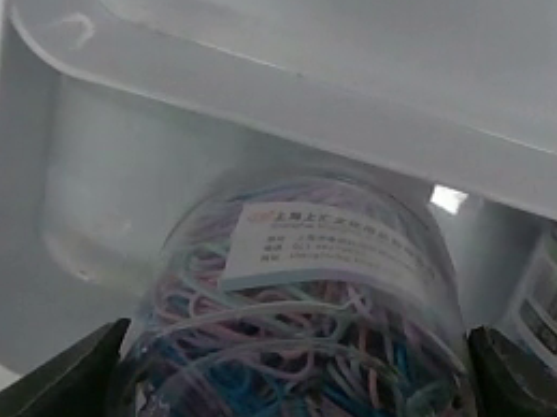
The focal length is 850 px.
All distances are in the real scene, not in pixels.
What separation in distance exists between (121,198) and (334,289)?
91 mm

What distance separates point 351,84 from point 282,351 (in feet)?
0.27

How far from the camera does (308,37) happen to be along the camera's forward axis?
18.5 centimetres

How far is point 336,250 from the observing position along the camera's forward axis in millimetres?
141

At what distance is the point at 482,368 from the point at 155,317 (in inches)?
2.06

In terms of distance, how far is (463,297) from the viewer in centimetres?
20.2

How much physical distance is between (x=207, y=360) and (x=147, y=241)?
91mm

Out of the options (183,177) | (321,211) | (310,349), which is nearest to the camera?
(310,349)

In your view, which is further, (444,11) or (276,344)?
(444,11)

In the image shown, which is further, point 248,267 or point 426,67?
point 426,67

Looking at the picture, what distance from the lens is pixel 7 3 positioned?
151 millimetres

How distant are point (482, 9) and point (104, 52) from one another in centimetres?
7.8

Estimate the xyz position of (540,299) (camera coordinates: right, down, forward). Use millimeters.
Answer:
(52, 18, 162)

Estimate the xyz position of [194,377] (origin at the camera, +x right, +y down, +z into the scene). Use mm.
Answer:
(-12, 25, 126)

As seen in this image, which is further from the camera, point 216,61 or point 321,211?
point 216,61

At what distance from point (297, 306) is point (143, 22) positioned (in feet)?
0.29

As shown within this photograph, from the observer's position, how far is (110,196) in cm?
20.9

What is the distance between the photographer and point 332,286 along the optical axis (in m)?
0.13

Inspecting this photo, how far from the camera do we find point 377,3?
180 millimetres

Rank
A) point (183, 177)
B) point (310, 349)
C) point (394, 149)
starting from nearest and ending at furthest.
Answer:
point (310, 349), point (394, 149), point (183, 177)

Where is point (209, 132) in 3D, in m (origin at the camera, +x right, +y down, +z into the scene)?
(-0.016, -0.017, 0.198)

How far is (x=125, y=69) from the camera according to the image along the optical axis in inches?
6.45

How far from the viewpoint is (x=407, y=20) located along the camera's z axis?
0.18 meters
